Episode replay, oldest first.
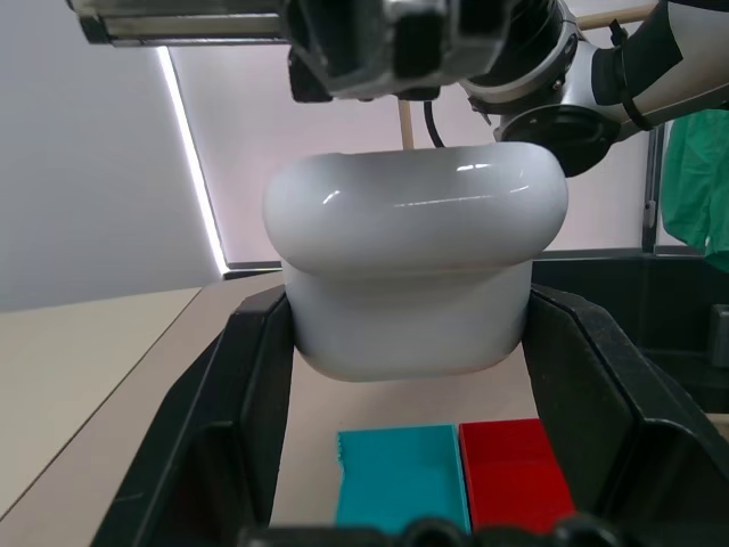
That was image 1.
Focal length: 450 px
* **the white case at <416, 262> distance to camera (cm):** 8
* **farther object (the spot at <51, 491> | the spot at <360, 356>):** spot at <51, 491>
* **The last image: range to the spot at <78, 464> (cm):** 32
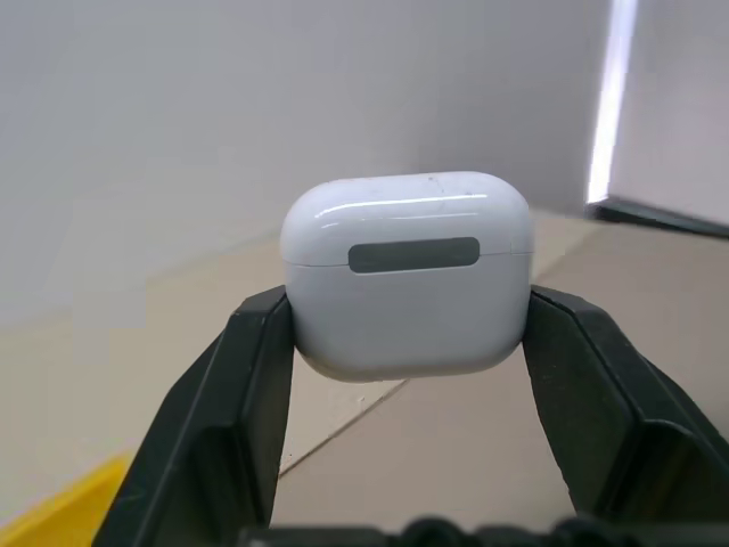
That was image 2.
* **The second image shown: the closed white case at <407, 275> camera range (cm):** 8
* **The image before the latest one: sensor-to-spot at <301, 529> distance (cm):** 5
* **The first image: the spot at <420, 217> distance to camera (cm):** 7
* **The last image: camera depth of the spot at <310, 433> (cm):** 33
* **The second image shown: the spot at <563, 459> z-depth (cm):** 8
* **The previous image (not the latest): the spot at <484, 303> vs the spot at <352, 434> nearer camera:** spot at <484, 303>
